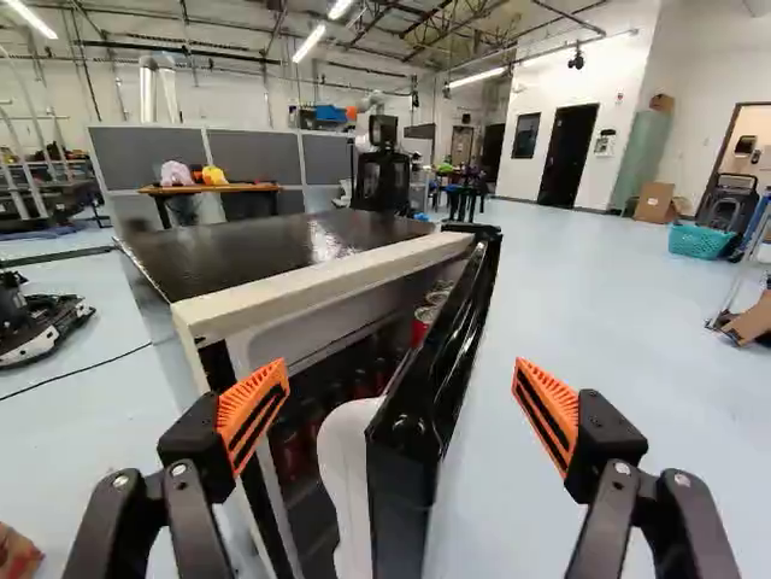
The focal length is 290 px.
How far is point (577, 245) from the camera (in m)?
3.66
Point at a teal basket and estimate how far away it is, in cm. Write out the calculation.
Position in the image: (699, 241)
Edges: (697, 259), (703, 226)
Apparent size = √((703 − 697)² + (259 − 226)²) = 34 px
True size ≈ 35.4 cm
Distance from the camera = focal length × true size / apparent size = 290 × 35.4 / 34 = 301.9 cm
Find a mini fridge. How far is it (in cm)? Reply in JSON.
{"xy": [289, 241], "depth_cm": 41.3}
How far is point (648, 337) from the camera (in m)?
1.74
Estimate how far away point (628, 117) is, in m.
4.87
